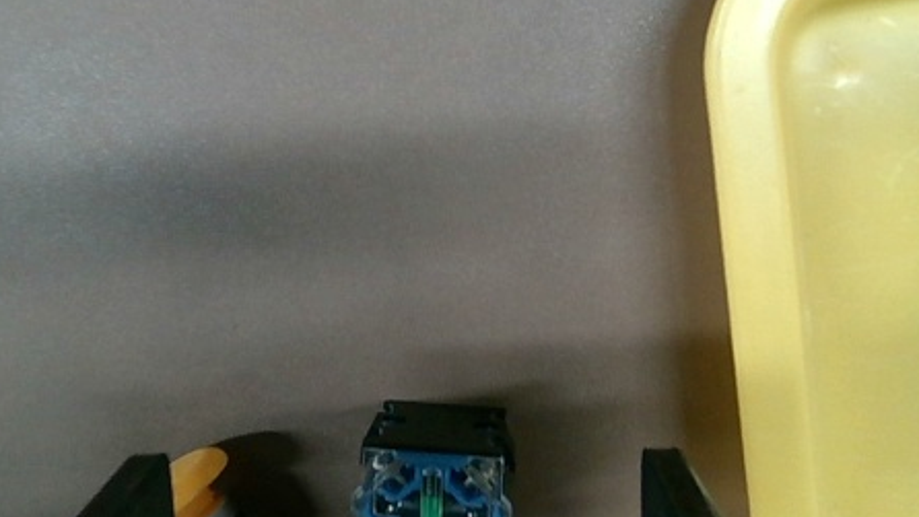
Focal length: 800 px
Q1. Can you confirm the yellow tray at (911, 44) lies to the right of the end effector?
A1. Yes

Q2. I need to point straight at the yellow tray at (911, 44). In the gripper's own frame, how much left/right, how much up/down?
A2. The gripper should go 11.7 centimeters to the right and 8.8 centimeters up.

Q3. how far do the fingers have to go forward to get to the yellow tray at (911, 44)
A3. About 3.1 centimeters, forward only.

